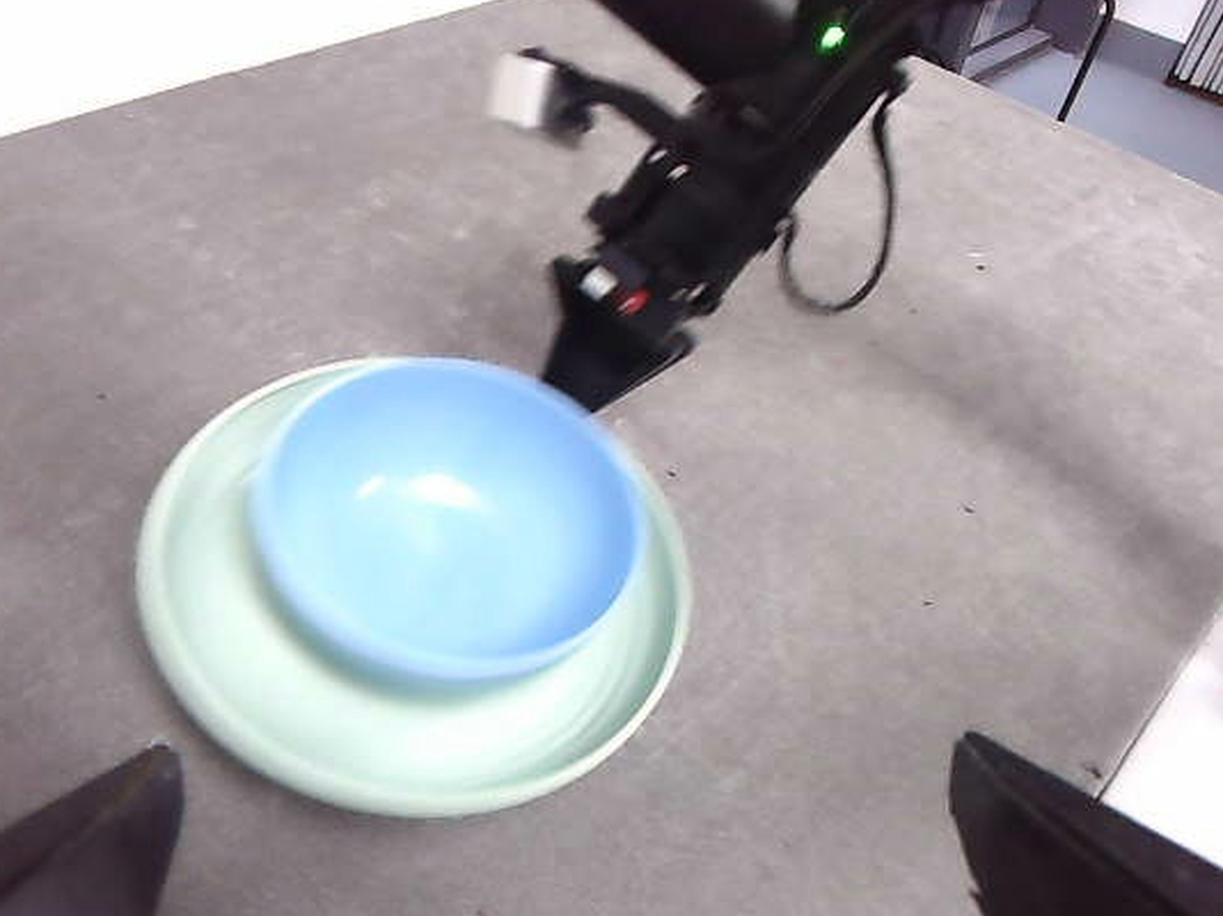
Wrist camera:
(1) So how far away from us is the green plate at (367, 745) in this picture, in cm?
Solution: approx. 38.3 centimetres
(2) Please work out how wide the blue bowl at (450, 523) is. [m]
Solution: approx. 0.145 metres
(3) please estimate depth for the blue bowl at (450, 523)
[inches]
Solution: approx. 18.0 inches
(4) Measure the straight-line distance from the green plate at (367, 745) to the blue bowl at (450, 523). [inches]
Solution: approx. 4.4 inches
